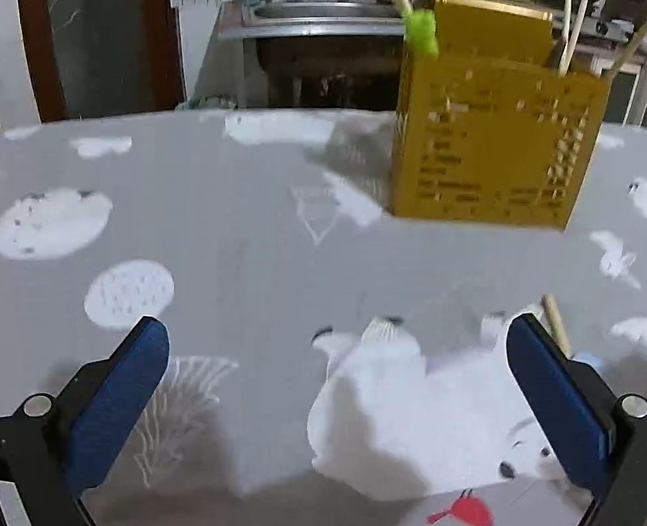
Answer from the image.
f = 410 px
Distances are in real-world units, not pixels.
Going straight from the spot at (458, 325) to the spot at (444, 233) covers 8.6cm.
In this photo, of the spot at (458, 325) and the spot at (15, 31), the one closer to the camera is the spot at (458, 325).
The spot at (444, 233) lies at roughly 29.4cm from the camera.
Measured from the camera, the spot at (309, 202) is 31.6cm away.
